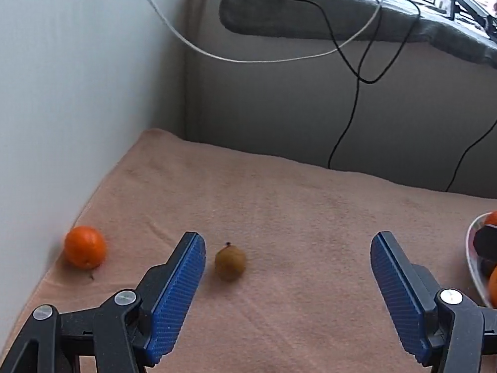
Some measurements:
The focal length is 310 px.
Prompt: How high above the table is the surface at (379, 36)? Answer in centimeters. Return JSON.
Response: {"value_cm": 14.5}

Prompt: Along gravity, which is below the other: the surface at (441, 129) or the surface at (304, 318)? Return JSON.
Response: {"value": "surface at (304, 318)"}

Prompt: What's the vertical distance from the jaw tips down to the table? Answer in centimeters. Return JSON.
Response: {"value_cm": 12.1}

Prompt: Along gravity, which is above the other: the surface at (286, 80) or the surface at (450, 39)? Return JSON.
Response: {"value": "surface at (450, 39)"}

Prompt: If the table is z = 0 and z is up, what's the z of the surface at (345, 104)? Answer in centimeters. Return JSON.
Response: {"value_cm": 2.8}

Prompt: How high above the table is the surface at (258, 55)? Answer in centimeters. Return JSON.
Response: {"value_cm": 7.5}

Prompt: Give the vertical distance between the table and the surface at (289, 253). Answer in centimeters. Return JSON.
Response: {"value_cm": 0.0}

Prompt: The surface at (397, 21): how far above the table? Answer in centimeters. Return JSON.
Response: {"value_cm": 17.5}

